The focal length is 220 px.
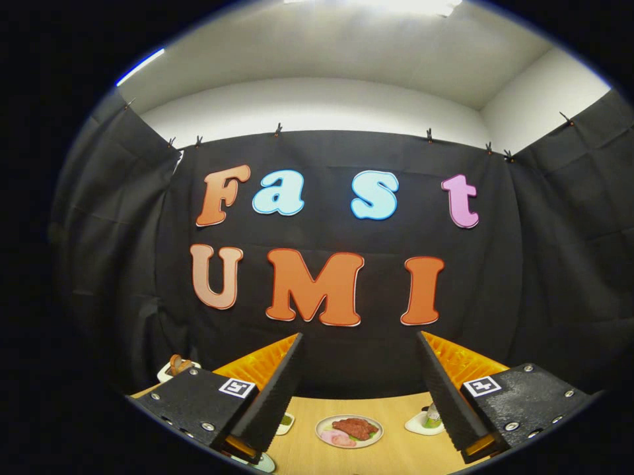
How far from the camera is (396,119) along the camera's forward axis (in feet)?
4.845

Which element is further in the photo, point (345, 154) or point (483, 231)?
point (345, 154)

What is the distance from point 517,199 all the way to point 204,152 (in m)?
1.938

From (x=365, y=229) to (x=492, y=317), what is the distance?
2.388 ft

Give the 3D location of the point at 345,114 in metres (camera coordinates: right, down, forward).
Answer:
(0.167, -1.160, 1.500)

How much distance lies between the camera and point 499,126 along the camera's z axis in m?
1.270

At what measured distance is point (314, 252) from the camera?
85.0 cm

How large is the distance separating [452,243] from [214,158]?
1434 millimetres

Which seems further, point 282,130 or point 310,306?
point 282,130

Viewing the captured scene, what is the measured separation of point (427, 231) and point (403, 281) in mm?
257

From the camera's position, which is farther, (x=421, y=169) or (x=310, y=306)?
(x=421, y=169)

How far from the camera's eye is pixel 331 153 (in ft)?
3.272

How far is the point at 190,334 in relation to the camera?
2.956ft

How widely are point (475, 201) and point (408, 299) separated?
622 mm

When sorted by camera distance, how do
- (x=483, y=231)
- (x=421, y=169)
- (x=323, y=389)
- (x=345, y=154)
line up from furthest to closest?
1. (x=345, y=154)
2. (x=421, y=169)
3. (x=483, y=231)
4. (x=323, y=389)

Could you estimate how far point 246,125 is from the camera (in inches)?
57.31

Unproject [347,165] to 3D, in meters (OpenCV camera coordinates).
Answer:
(0.128, -0.385, 0.956)

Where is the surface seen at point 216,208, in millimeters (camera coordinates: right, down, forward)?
(-532, -171, 1038)

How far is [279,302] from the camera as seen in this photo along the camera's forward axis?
0.819 m

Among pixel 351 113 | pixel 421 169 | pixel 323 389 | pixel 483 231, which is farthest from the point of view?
pixel 351 113

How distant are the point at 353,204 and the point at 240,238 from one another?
530 millimetres

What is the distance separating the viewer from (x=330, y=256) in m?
0.832

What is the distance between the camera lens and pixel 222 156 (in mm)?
1174
